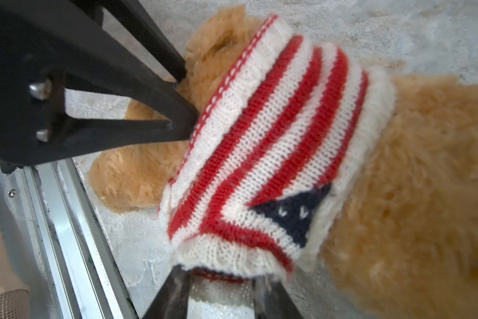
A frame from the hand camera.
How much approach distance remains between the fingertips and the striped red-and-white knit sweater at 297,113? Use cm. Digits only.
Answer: 1.4
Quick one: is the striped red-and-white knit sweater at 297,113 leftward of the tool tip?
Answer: No.
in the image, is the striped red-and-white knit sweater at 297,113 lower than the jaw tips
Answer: No.
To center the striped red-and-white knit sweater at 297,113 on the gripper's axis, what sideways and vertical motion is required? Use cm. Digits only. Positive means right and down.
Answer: 3.2, -6.4
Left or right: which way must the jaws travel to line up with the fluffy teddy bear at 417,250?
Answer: right
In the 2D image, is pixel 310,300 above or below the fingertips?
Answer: Below.
